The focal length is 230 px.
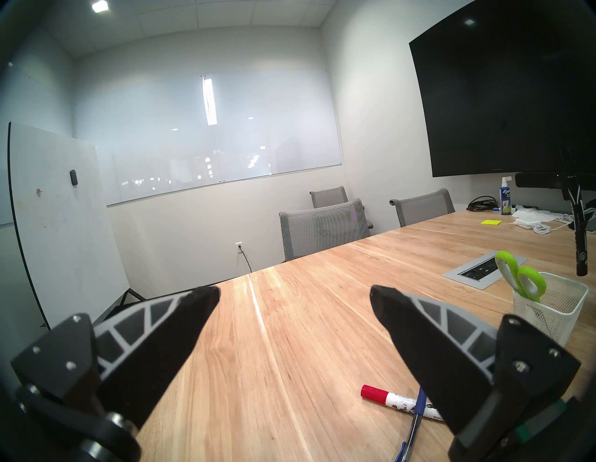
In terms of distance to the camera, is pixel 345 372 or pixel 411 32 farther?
pixel 411 32

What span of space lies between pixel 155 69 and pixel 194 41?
0.54 metres

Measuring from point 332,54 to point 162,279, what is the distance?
322.1cm

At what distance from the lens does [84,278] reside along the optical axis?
1468 millimetres

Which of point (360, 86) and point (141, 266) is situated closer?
point (360, 86)

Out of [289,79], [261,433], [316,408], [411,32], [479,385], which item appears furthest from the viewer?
[289,79]

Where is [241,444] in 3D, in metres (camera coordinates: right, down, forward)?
(-0.068, 0.265, 0.233)

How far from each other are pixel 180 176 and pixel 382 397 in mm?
2573

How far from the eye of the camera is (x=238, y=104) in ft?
7.85

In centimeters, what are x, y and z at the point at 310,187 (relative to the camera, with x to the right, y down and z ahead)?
(17.1, -51.3, 272.9)

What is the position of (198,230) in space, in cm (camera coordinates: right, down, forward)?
(-107.0, 1.2, 242.7)

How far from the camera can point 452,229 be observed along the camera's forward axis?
0.94m

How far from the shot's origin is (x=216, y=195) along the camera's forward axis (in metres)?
2.44

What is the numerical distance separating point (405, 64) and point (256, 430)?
219.1 cm

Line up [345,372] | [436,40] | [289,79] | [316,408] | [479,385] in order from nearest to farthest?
1. [479,385]
2. [316,408]
3. [345,372]
4. [436,40]
5. [289,79]

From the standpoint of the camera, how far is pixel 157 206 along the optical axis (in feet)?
7.48

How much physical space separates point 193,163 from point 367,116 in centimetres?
185.7

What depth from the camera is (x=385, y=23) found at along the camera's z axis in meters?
1.56

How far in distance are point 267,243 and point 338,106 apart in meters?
1.83

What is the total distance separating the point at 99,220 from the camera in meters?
1.80

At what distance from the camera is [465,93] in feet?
3.56

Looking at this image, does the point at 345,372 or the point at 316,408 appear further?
the point at 345,372

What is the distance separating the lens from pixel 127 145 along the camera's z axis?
2.12 meters
